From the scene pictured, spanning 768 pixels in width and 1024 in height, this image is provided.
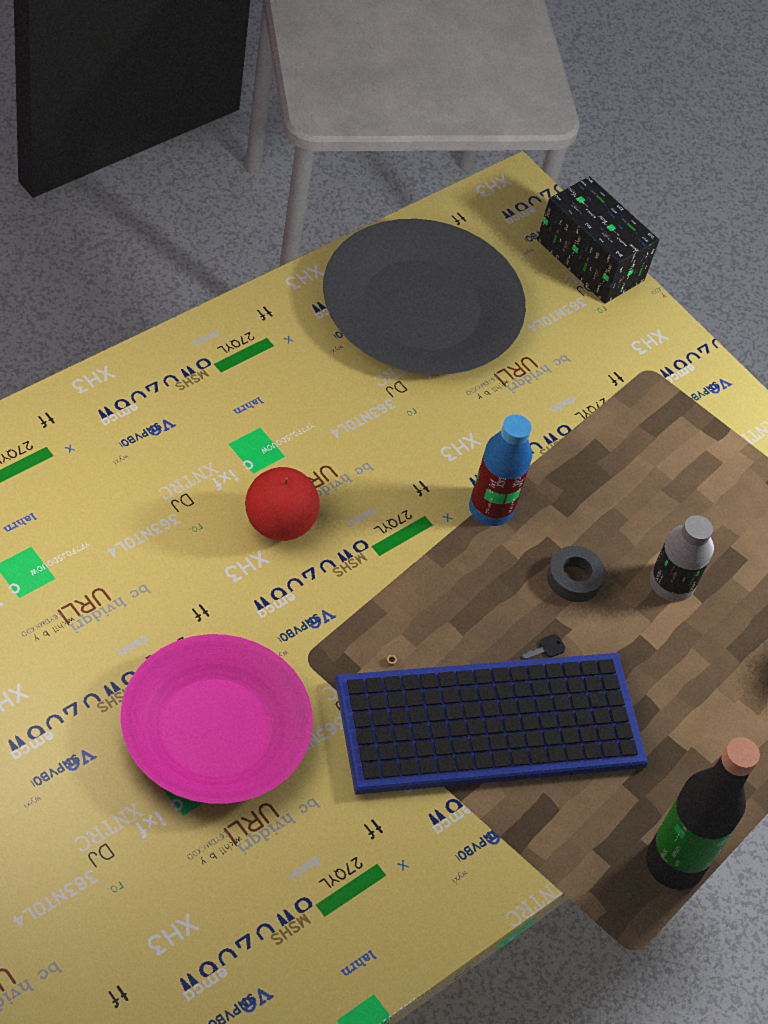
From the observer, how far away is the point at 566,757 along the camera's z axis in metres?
1.915

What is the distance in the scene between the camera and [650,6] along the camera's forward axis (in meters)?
3.705

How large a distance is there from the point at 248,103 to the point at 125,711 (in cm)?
178.9

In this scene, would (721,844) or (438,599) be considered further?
(438,599)

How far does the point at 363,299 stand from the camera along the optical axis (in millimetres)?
2240

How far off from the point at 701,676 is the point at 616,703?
112 millimetres

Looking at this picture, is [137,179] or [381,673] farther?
[137,179]

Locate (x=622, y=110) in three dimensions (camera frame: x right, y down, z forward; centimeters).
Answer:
(44.1, -74.2, 352.4)

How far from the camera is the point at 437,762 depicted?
1.892 meters

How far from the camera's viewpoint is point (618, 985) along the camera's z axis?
254.0cm

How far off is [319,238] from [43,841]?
164.4cm

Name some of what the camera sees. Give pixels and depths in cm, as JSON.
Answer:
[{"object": "bottle", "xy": [502, 472], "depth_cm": 200.5}]

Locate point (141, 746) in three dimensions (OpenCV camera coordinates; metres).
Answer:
(-0.236, 0.228, 1.854)

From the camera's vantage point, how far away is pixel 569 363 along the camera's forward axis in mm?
2233

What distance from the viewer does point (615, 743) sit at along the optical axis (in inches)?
75.94

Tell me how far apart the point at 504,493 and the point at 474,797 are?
337 millimetres

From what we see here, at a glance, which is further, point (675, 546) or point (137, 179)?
point (137, 179)

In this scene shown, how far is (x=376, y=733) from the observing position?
1.898 metres
